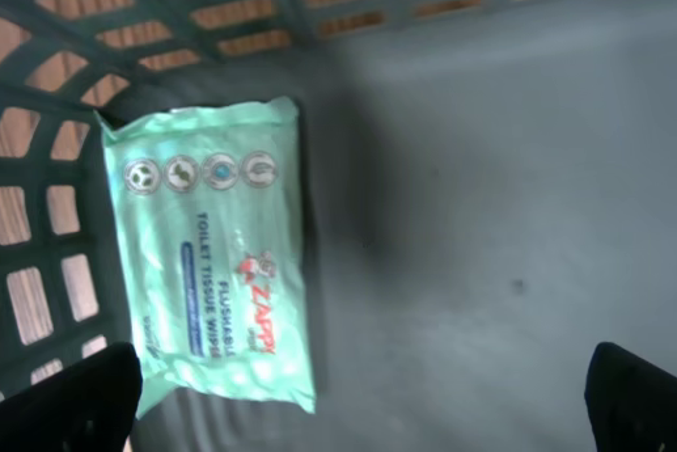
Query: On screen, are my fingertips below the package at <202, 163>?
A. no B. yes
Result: B. yes
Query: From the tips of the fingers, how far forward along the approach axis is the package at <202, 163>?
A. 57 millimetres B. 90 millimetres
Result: B. 90 millimetres
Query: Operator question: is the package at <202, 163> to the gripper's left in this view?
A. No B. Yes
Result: B. Yes
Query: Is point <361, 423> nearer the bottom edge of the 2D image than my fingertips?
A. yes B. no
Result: A. yes
